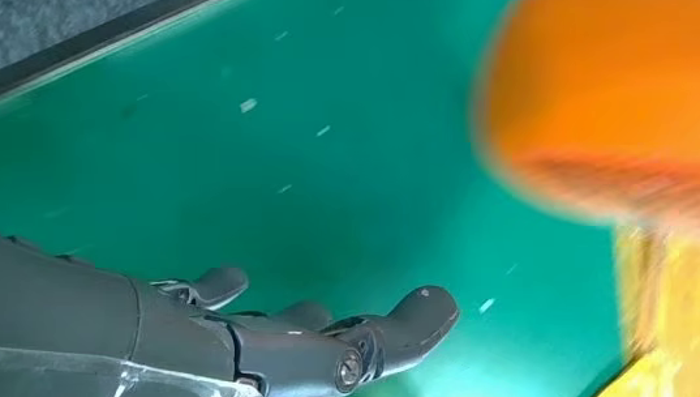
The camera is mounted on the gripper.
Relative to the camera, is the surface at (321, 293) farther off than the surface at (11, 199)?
Yes.
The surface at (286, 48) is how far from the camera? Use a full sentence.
The depth of the surface at (286, 48) is 19.0 cm.
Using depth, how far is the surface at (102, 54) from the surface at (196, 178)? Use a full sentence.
The Euclidean distance from the surface at (102, 54) to the surface at (196, 178) measures 5.0 cm.
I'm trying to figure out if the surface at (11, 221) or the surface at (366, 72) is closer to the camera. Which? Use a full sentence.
In this photo, of the surface at (11, 221) and the surface at (366, 72), the one closer to the camera is the surface at (11, 221).
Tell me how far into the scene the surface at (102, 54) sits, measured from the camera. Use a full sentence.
The distance from the camera to the surface at (102, 54) is 15.9 cm.
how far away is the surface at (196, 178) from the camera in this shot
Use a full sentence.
In this image, the depth of the surface at (196, 178) is roughly 18.8 cm.
